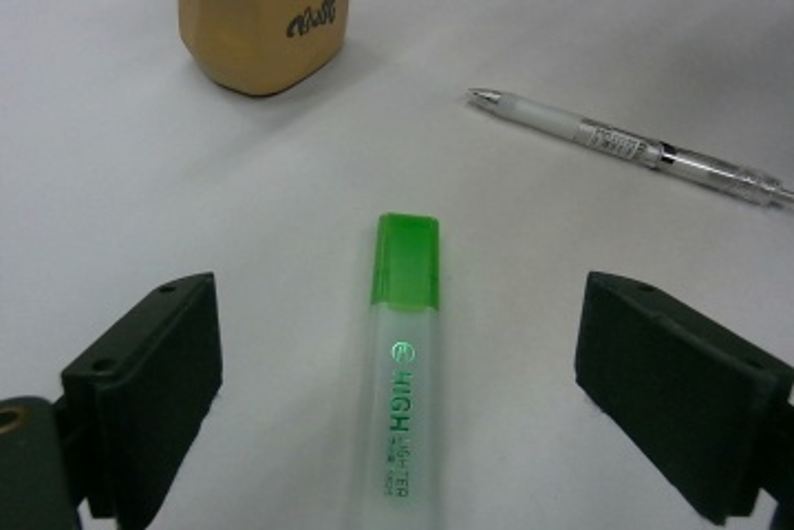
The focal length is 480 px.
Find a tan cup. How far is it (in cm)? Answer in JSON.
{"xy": [259, 43], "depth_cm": 21.0}
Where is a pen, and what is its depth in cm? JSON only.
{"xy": [739, 182], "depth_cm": 20.7}
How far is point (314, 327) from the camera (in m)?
0.173
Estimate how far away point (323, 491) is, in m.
0.145
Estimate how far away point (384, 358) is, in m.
0.155
